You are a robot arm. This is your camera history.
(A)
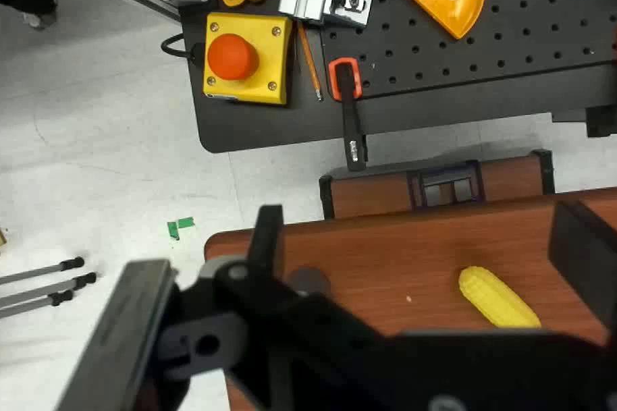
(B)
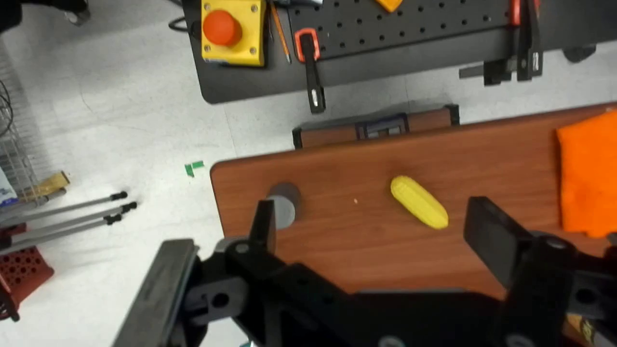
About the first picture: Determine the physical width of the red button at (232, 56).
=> about 0.042 metres
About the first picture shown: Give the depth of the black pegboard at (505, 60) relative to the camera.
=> about 0.467 metres
